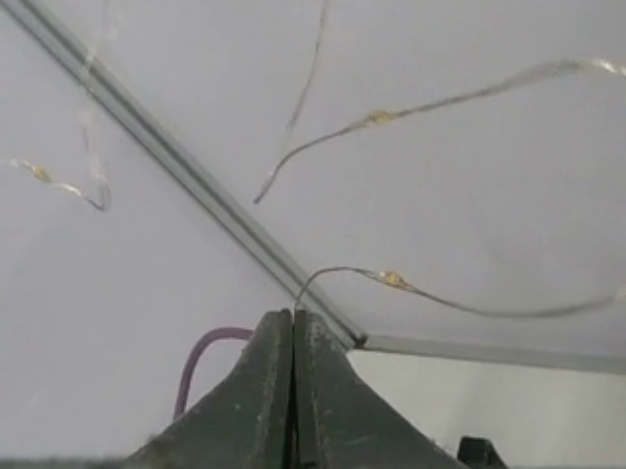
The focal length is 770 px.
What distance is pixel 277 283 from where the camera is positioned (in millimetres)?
1094

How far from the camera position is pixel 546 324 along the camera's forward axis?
85.7 cm

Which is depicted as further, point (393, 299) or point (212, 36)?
point (393, 299)

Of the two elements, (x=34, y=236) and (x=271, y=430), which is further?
(x=34, y=236)

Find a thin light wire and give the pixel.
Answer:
[609,67]

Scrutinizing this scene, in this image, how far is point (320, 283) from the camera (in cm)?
108.0

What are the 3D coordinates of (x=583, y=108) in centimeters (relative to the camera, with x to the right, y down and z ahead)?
(20.2, -9.5, 57.9)

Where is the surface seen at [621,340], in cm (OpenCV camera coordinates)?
(31.9, 11.0, 80.2)

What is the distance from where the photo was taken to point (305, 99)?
753 millimetres

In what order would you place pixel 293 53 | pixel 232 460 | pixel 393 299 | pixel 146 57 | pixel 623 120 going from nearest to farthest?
pixel 232 460 < pixel 623 120 < pixel 293 53 < pixel 146 57 < pixel 393 299

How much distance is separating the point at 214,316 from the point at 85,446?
0.233 meters

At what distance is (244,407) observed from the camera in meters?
0.093

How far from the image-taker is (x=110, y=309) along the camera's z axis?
93.6 centimetres

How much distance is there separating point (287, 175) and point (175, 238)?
0.198m

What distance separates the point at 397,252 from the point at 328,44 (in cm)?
30.8

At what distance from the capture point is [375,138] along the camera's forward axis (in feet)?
2.440

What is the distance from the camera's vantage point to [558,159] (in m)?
0.637

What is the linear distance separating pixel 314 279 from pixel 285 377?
3.203 ft
